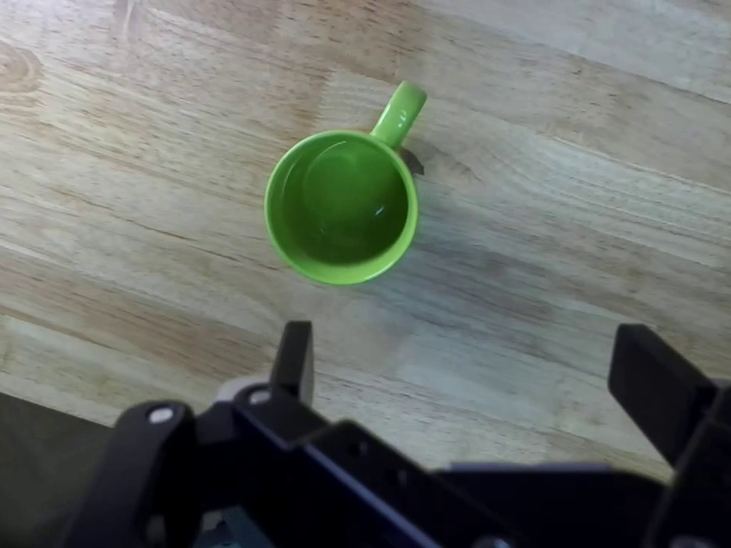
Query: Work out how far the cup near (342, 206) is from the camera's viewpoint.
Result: Somewhere near 0.400m.
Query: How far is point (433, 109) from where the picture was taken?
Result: 0.381m or so.
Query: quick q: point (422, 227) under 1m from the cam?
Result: Yes.
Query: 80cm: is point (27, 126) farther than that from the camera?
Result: No.
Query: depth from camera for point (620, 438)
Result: I'd say 0.434m.
